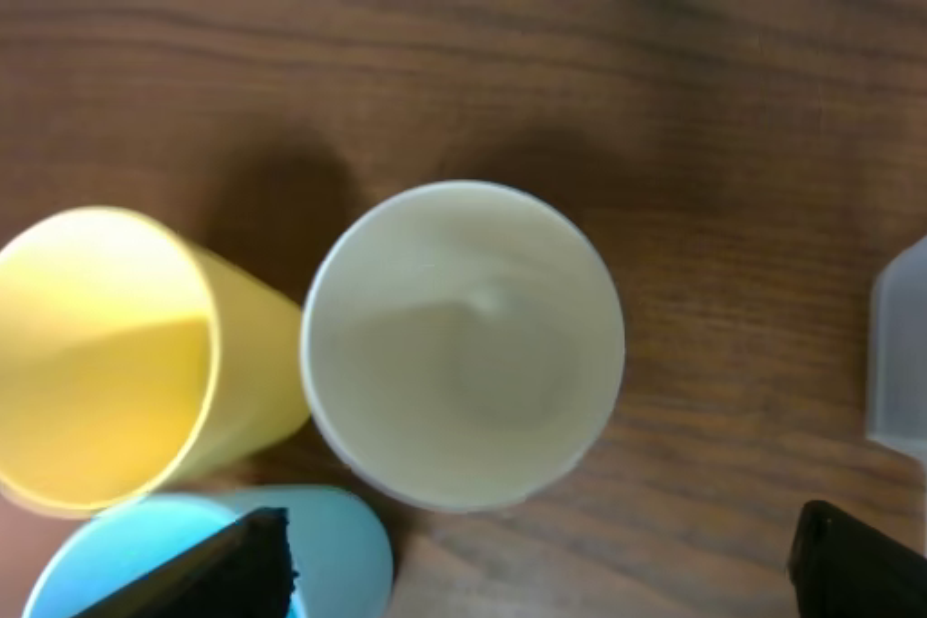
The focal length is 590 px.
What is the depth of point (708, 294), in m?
0.217
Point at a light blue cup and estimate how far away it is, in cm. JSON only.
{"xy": [341, 555], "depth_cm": 16.8}
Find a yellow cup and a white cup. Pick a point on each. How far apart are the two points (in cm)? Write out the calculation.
Yellow cup: at (91, 354), depth ≈ 18.4 cm
White cup: at (462, 345), depth ≈ 22.5 cm
Difference across the image ≈ 11.3 cm
Depth difference = 22.5 - 18.4 = 4.1 cm
Total distance = √(difference across the image² + depth difference²) = √(11.3² + 4.1²) = 12.0 cm
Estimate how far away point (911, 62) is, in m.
0.218
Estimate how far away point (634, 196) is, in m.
0.224
